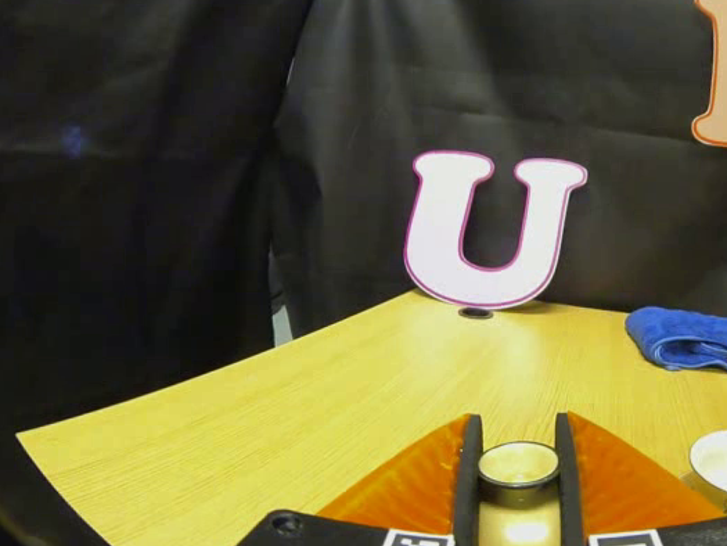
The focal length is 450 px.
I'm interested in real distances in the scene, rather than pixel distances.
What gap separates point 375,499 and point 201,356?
75.7 cm

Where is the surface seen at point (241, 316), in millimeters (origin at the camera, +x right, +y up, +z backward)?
(-245, -98, -852)

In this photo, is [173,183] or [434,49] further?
[434,49]

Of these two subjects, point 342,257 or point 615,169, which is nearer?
point 615,169

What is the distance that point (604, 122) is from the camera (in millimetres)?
629

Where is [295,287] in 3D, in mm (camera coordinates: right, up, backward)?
(-142, -35, -913)

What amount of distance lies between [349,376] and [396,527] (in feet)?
1.209

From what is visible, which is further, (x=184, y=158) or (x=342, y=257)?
(x=342, y=257)

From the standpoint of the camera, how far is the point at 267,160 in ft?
2.679

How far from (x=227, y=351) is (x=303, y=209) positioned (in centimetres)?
34.1

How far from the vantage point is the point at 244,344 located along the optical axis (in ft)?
2.850

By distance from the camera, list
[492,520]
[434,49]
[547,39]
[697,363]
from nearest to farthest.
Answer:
[492,520] < [697,363] < [547,39] < [434,49]

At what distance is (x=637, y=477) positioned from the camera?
0.297ft

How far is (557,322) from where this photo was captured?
2.117 feet

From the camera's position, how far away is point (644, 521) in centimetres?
6.9

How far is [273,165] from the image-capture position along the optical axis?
828 mm

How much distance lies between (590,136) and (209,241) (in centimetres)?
69.5

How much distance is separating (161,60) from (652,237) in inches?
33.99

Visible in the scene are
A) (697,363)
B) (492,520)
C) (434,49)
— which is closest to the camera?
(492,520)

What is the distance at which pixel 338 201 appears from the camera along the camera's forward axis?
2.676 ft

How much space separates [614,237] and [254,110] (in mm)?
691

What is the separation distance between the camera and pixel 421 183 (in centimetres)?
82.4

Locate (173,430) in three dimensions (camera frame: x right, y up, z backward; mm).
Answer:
(-160, -138, -309)
